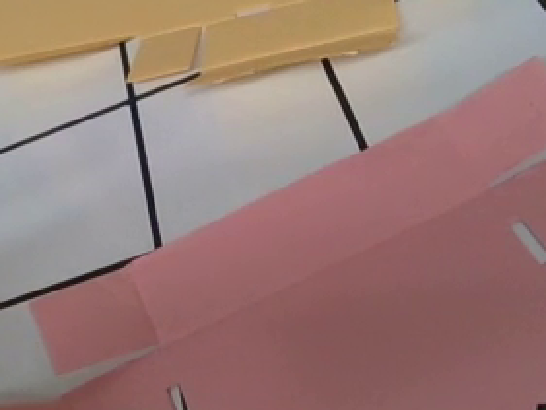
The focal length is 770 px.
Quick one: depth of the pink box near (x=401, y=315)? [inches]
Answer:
11.8 in from the camera.
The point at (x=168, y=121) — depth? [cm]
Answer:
The point at (x=168, y=121) sits about 38.6 cm away.
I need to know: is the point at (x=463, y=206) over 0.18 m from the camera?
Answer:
Yes
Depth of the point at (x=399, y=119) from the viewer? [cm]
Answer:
Somewhere near 35.1 cm.
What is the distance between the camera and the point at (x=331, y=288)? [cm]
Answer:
Roughly 31.1 cm.
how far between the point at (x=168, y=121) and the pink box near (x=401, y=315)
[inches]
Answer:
Estimated: 6.2 in.
